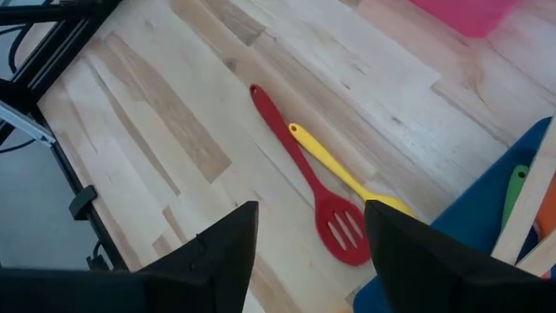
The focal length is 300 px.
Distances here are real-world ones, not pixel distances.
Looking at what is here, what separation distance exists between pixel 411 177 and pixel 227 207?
23.9 centimetres

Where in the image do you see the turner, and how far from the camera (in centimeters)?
[339,221], 35.8 centimeters

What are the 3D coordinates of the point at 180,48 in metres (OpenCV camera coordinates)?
(-0.160, -0.177, 0.499)

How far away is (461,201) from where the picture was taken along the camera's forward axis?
0.932 feet

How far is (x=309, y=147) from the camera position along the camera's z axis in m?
0.380

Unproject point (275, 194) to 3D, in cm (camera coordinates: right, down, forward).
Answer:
(-0.4, 5.0, 39.5)

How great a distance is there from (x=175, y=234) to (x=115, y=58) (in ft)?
1.125

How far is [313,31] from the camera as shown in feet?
1.375

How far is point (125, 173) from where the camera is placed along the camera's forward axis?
0.491 m

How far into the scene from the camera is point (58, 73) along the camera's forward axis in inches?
23.33

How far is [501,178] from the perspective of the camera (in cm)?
29.9

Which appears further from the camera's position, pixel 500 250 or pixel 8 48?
pixel 8 48

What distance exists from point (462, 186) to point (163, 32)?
506 millimetres

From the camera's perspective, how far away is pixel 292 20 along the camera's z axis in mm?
434

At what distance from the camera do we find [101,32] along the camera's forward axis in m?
0.575

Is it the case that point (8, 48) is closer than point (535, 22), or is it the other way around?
point (535, 22)

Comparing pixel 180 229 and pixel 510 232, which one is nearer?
pixel 510 232

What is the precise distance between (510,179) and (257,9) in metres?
0.398
